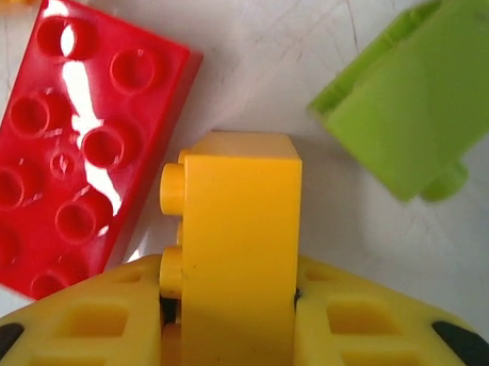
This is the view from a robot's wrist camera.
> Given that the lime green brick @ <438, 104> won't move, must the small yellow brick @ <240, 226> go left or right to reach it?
right
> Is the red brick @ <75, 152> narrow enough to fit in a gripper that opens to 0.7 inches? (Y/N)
N
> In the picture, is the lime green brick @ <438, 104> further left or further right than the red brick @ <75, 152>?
right
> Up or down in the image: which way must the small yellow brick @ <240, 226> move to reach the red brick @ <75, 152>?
up
